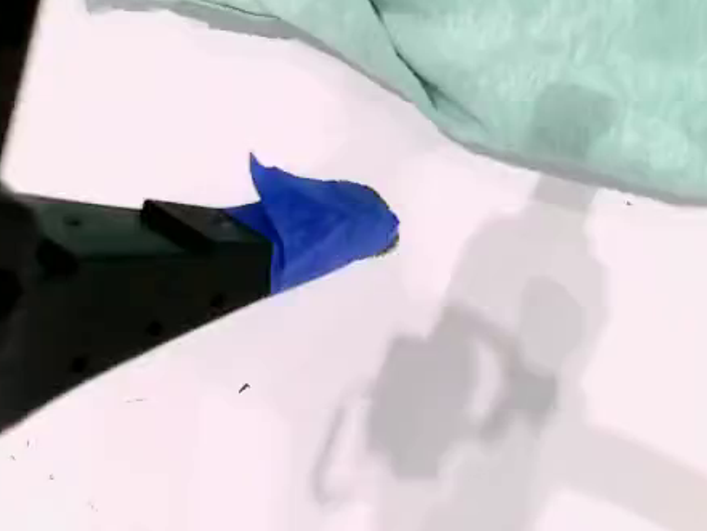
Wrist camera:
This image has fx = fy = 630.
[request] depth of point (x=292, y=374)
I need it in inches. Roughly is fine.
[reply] 8 inches.
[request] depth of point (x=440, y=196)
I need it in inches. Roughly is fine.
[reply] 7 inches.
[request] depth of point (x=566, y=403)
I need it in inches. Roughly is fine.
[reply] 6 inches.
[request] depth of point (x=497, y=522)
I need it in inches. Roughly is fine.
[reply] 6 inches.
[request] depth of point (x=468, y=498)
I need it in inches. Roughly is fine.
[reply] 6 inches.
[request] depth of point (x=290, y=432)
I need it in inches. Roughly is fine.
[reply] 8 inches.
